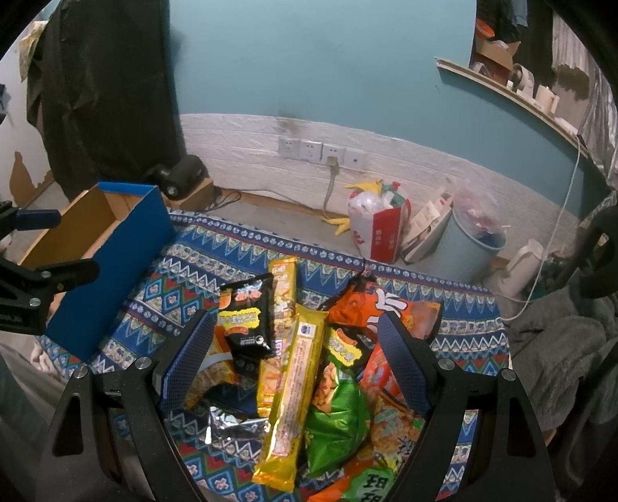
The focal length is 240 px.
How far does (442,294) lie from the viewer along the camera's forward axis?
0.359 meters

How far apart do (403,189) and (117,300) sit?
879mm

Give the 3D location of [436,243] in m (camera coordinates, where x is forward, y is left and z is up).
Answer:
(0.842, -0.492, 0.027)

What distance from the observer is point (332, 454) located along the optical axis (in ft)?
0.560

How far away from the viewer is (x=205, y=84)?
2.452 ft

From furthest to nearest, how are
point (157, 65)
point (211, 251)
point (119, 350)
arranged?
point (157, 65)
point (211, 251)
point (119, 350)

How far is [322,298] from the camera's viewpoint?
36.8 centimetres

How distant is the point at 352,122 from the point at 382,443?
853 mm

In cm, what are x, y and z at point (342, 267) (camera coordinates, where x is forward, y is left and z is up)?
(39.1, -5.4, -2.7)

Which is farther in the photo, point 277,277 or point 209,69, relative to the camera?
point 209,69

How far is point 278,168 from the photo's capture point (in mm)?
961

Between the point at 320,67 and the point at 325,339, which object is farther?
the point at 320,67

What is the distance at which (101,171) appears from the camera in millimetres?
605

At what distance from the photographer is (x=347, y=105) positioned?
2.314 feet

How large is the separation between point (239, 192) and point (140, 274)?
0.835 metres

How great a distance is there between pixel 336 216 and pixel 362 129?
405 millimetres

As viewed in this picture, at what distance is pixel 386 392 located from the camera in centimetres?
23.0

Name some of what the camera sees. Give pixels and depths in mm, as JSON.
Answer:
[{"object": "black packet", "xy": [248, 315], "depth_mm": 295}, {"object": "long yellow packet", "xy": [295, 389], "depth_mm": 221}, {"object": "open blue cardboard box", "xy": [110, 271], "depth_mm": 272}, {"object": "orange bag", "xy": [369, 307], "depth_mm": 284}, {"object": "green bag", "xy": [338, 421], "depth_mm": 197}]
